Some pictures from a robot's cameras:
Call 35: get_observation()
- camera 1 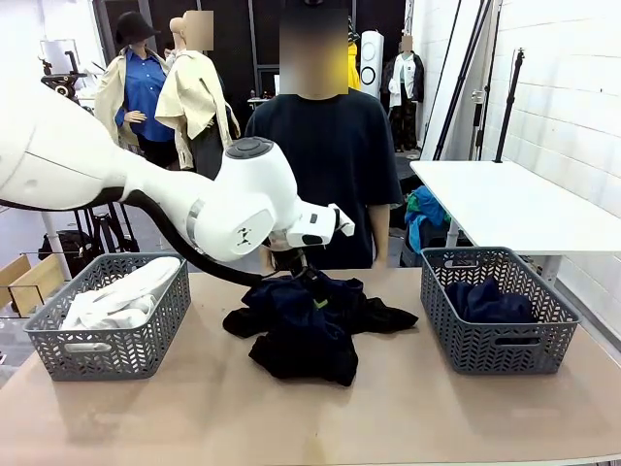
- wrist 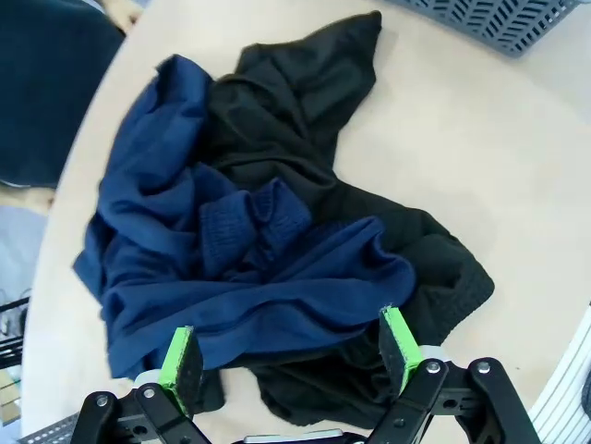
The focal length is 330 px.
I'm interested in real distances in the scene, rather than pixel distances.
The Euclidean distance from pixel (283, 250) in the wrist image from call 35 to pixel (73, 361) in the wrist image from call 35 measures 329 millimeters.
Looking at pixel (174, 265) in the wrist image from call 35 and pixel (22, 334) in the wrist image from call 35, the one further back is pixel (22, 334) in the wrist image from call 35.
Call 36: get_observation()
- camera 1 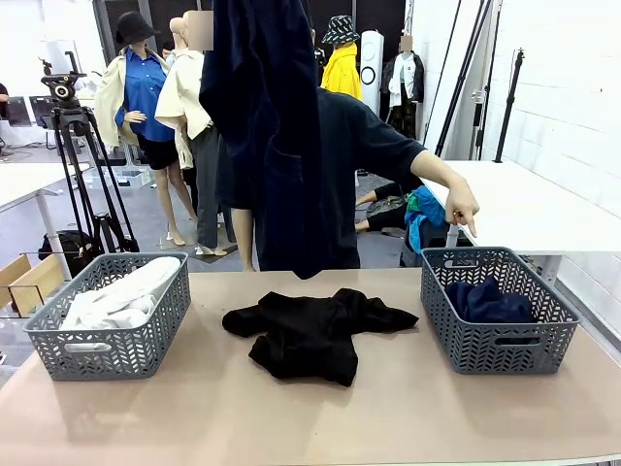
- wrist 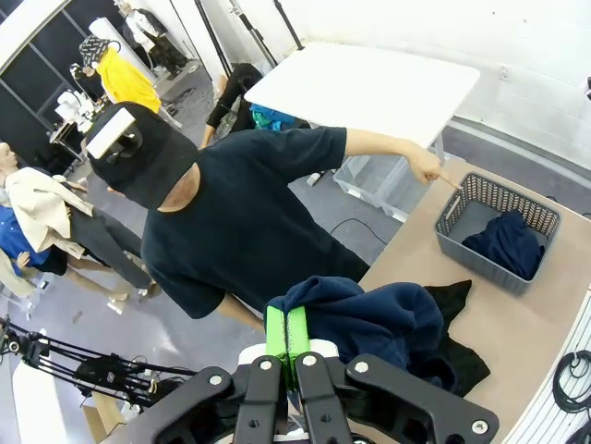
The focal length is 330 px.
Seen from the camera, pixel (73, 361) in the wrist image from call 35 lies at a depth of 333 millimeters.
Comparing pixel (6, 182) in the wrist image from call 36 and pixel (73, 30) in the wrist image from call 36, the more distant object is pixel (73, 30) in the wrist image from call 36.
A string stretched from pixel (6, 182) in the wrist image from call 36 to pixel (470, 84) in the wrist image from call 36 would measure 2555 millimeters.
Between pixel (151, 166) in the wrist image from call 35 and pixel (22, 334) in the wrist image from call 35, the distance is 2079 millimeters.
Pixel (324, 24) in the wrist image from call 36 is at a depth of 2325 millimeters.
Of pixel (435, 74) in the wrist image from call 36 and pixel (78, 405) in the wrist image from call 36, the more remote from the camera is pixel (78, 405) in the wrist image from call 36.
